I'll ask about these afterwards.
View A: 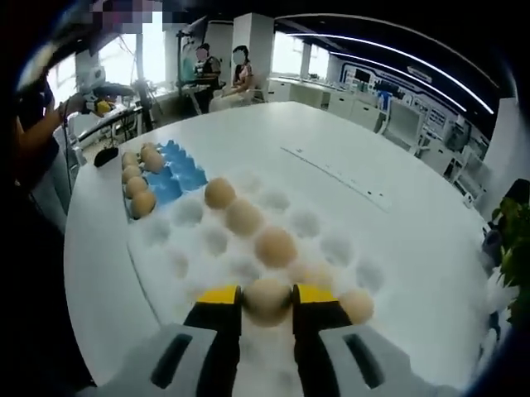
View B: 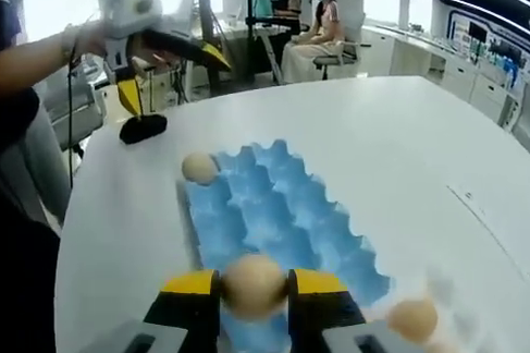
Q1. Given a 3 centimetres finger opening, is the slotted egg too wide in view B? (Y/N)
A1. Y.

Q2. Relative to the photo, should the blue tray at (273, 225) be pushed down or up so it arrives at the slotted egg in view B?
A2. Up.

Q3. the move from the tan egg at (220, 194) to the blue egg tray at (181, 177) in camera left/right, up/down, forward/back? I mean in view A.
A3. 8 centimetres left; 3 centimetres up; 4 centimetres forward.

